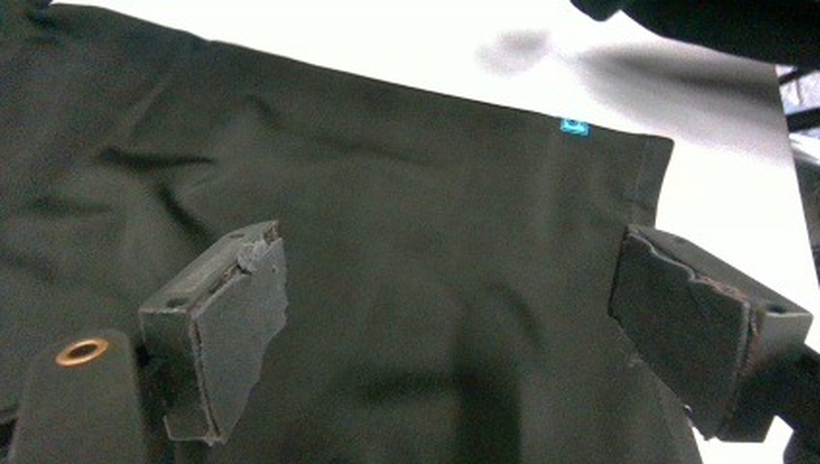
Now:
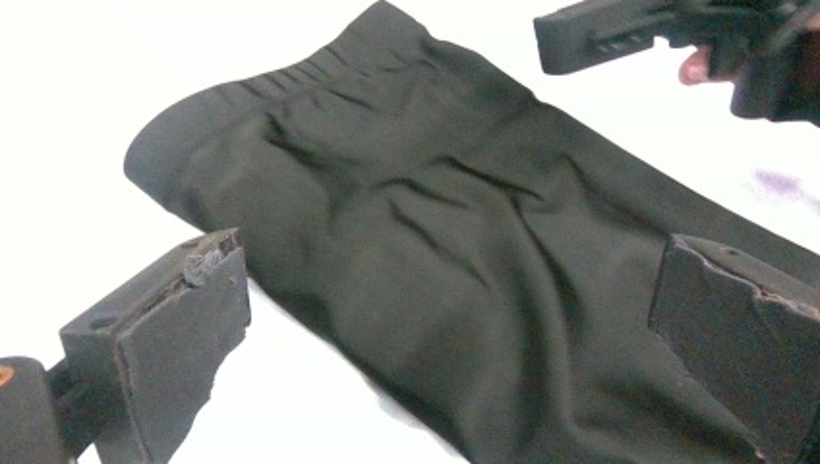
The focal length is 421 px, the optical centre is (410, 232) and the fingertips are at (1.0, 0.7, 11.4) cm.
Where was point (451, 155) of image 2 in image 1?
[113, 144]
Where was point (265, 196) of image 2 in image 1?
out of view
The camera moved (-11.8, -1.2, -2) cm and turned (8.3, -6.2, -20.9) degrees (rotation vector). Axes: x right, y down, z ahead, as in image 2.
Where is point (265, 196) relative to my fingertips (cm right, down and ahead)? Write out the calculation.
In image 1: out of view, so can't triangulate
Estimated depth ≈ 17.8 cm
Right of the camera = (x − centre x) × depth ÷ focal length = (265 − 410) × 17.8 ÷ 421 = -6.1 cm
Down from the camera = (y − centre y) × depth ÷ focal length = (196 − 232) × 17.8 ÷ 421 = -1.5 cm
Offset = (right, down, depth) − fingertips = (-6.1, -1.5, 17.8) − (1.0, 0.7, 11.4) = (-7.1, -2.2, 6.4) cm
If I closed now, would that point be between the fingertips? no
